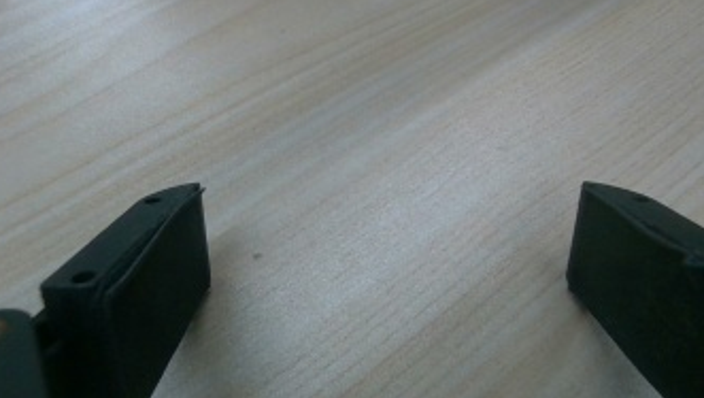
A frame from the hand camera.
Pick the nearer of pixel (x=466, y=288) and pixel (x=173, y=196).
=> Pixel (x=173, y=196)
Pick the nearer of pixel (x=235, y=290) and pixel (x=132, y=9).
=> Pixel (x=235, y=290)
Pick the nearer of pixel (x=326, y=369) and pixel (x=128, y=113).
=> Pixel (x=326, y=369)
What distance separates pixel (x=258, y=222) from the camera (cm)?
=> About 10.9 centimetres
